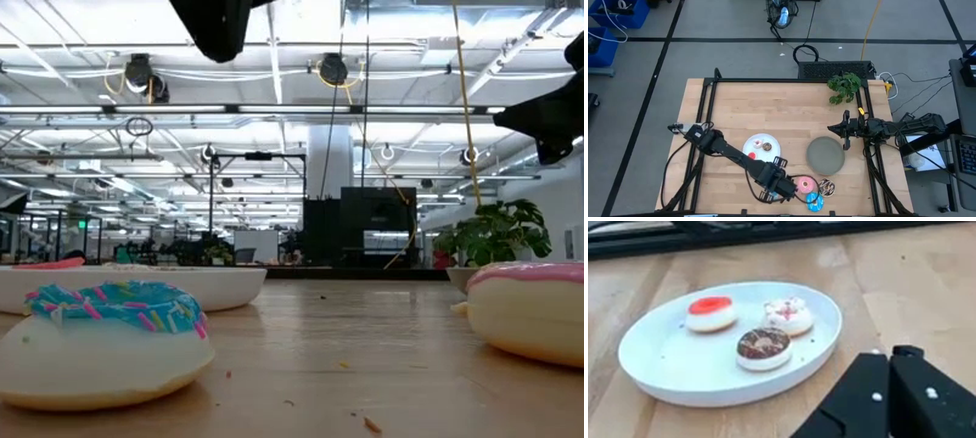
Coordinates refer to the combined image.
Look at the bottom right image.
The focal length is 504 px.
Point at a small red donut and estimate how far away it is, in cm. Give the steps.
Location: (708, 308)
Edge pixels: (687, 320), (735, 308)
Apparent size = sqrt((735 - 687)^2 + (320 - 308)^2) = 49 px
Actual size ≈ 4.6 cm
Depth = focal length * actual size / apparent size = 504 * 4.6 / 49 = 47.3 cm
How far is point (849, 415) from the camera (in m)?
0.07
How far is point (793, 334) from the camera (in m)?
0.46
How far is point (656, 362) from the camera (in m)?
0.44
